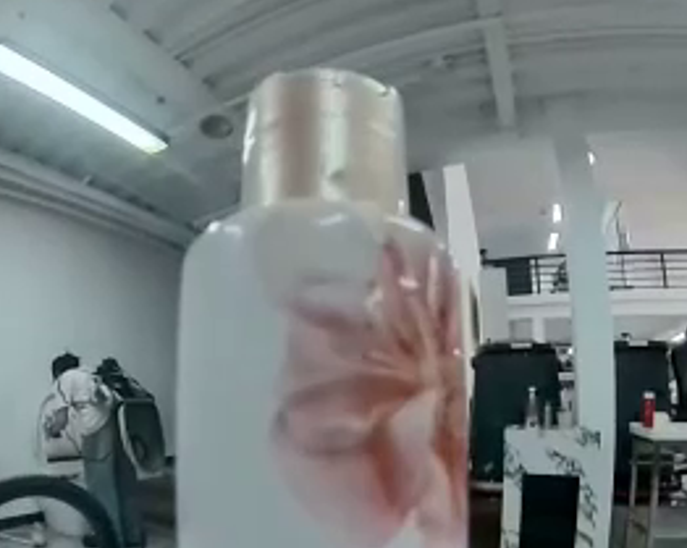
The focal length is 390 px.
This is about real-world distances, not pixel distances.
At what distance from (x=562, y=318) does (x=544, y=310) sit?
1.307 ft

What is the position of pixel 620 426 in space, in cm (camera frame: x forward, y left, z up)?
(196.3, -169.1, -82.3)

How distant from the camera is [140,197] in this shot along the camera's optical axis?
360.6 cm

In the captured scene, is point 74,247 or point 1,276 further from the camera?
point 74,247

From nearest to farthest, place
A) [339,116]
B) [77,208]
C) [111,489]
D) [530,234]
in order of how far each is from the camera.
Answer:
[339,116], [111,489], [77,208], [530,234]

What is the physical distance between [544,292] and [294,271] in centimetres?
813.7

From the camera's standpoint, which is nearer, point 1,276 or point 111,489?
point 111,489

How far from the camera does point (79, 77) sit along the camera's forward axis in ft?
7.186

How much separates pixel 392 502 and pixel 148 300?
4088 mm

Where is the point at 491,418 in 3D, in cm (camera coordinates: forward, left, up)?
(228.2, -94.7, -87.5)

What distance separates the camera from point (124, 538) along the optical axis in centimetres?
188.6

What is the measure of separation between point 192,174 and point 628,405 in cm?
354.9

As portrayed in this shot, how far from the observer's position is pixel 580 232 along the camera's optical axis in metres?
2.273

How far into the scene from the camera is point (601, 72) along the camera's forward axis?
7.155ft

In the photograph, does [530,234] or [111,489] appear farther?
[530,234]

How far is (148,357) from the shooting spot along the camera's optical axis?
351.4 cm

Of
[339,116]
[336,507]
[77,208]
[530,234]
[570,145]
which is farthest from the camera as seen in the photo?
[530,234]

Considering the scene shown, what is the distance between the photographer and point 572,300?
2.177m

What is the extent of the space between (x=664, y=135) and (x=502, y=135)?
108.0cm

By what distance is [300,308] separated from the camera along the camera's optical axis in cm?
6.6

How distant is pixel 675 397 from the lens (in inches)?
82.67

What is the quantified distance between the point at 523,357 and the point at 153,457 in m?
2.406

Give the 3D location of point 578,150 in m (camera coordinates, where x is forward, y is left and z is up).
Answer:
(2.402, -1.471, 0.863)
